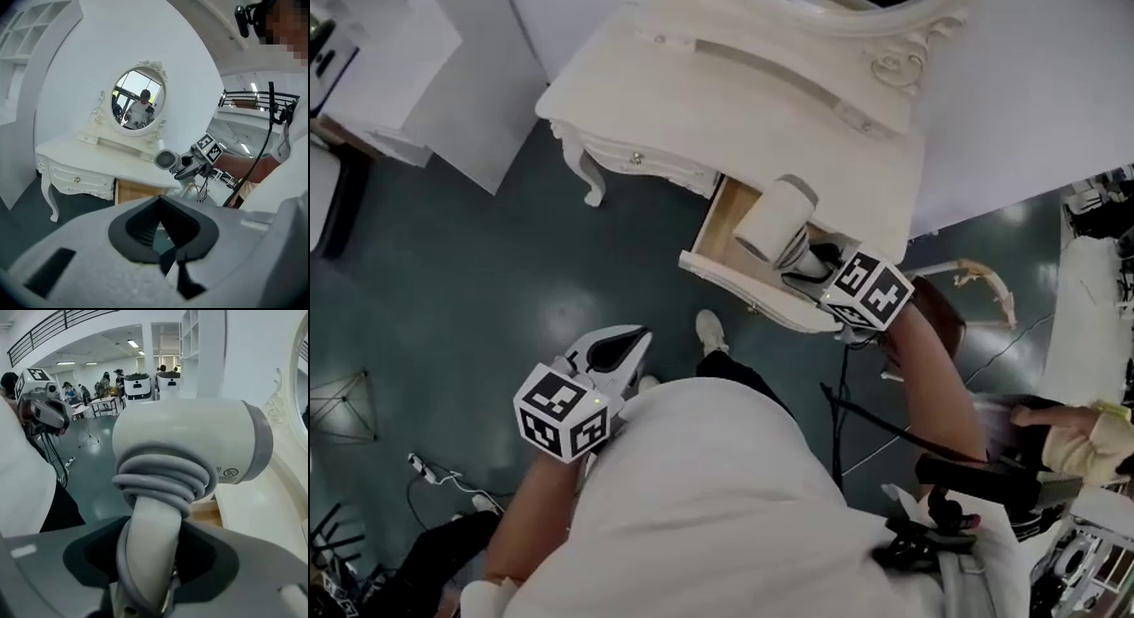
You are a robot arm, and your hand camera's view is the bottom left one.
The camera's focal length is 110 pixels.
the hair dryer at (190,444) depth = 78 mm
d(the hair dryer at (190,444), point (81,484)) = 1709 mm
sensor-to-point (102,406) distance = 3486 mm
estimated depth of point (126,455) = 81 mm
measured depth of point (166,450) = 74 mm
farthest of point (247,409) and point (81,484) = Point (81,484)
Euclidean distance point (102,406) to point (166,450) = 4328 mm
